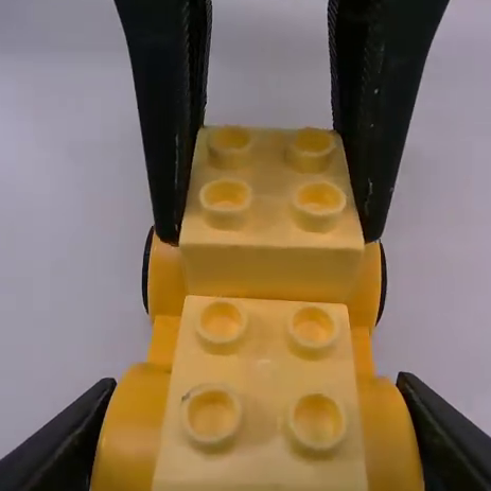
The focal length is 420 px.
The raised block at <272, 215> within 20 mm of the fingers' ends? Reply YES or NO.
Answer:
NO.
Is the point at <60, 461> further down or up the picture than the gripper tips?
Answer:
Down.
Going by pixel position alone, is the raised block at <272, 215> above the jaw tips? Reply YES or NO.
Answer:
YES.
